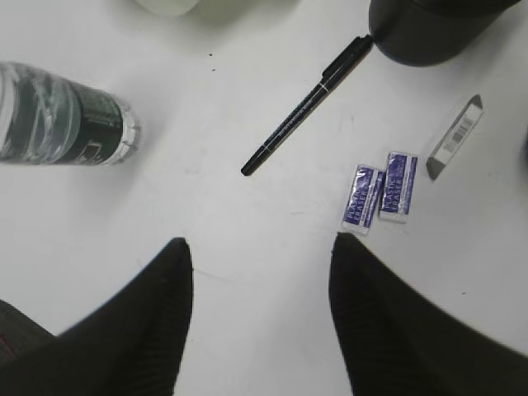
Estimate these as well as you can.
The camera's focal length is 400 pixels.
Would a small move of the gripper to the camera's right take it farther from the bottle at x=58, y=120?
(A) yes
(B) no

(A)

If a pan meant to centre the bottle at x=58, y=120 went the wrong way, which edge of the view would the bottle at x=58, y=120 drift toward, left or right?
(A) left
(B) right

(A)

